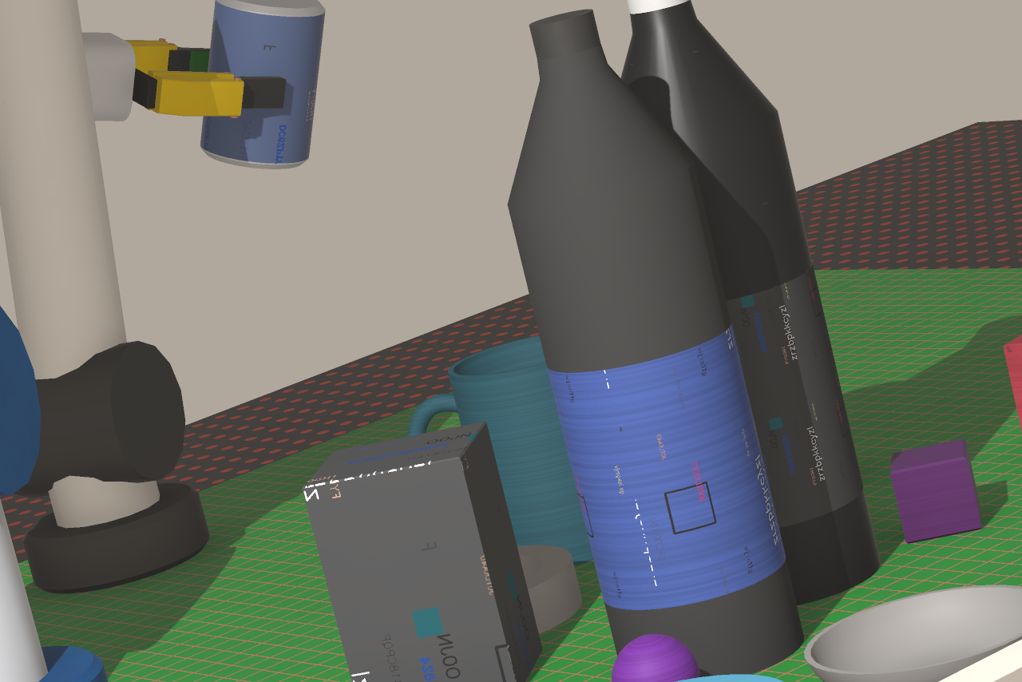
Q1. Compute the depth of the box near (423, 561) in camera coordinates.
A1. 1.67 m

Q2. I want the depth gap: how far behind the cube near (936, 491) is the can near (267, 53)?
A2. 0.57 m

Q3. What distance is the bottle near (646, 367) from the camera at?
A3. 1.60 m

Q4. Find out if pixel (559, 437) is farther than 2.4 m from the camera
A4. No

